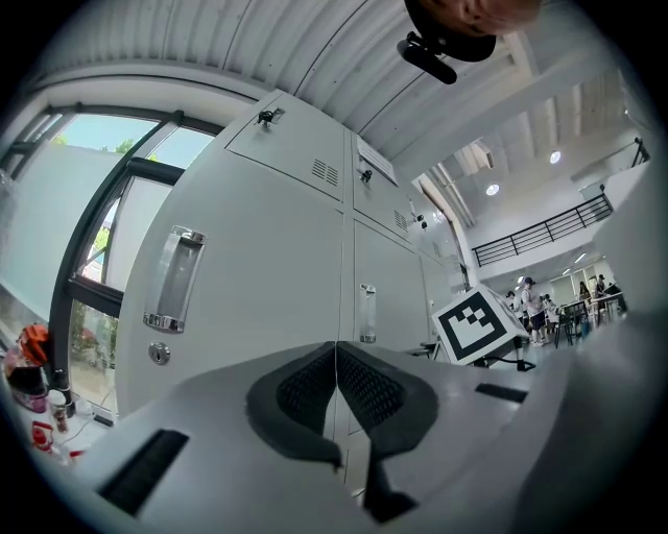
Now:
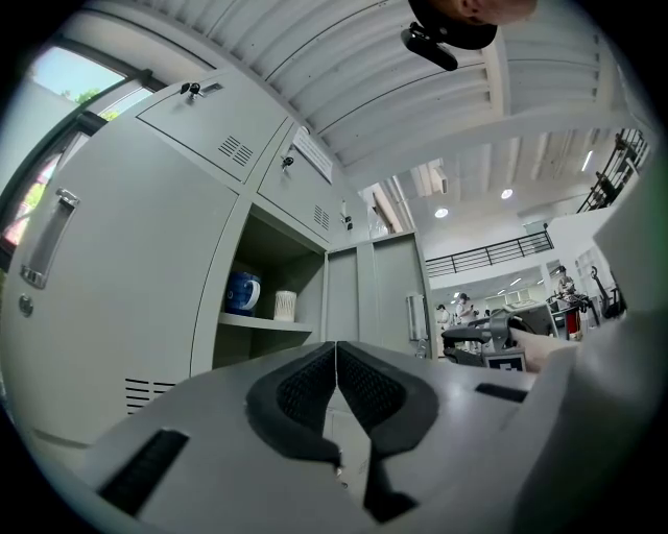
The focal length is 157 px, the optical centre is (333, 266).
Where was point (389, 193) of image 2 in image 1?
[435, 177]
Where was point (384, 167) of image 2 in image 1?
[428, 156]
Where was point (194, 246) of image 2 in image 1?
[326, 266]
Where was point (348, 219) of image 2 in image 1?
[420, 218]
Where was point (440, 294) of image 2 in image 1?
[505, 280]
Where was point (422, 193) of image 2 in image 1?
[468, 171]
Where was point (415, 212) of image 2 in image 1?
[465, 193]
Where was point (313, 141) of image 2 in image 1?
[371, 147]
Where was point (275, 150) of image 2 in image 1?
[351, 165]
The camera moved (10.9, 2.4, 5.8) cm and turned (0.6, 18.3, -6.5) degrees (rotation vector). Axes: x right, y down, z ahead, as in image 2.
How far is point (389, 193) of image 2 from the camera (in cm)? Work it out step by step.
Match in image 1: (435, 177)
Lens distortion: too large to triangulate
Depth ≈ 422.6 cm
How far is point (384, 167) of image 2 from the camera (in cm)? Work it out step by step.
Match in image 1: (428, 156)
Lens distortion: too large to triangulate
Depth ≈ 140.0 cm
